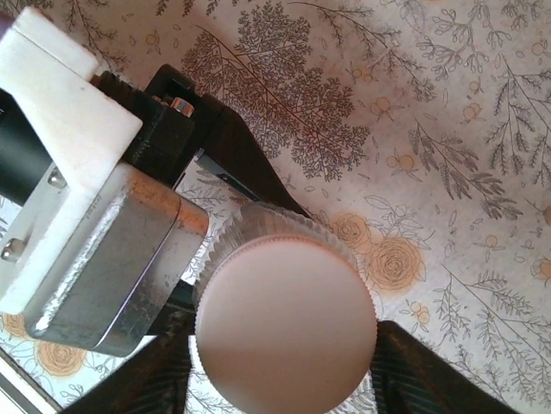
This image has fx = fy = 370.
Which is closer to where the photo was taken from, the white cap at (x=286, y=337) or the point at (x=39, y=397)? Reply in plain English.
In the comparison between the white cap at (x=286, y=337) and the point at (x=39, y=397), the closer to the camera is the white cap at (x=286, y=337).
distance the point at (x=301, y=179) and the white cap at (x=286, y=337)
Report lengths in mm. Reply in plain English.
The estimated distance from the white cap at (x=286, y=337) to the point at (x=301, y=179) is 203 mm.
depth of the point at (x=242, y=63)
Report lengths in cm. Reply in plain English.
The estimated depth of the point at (x=242, y=63) from the camera is 28.3 cm.
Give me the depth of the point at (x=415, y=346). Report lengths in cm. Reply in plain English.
The point at (x=415, y=346) appears at a camera distance of 7.4 cm.
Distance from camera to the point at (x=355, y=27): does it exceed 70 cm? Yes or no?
no
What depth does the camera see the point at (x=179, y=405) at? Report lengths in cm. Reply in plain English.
The point at (x=179, y=405) appears at a camera distance of 8.6 cm.
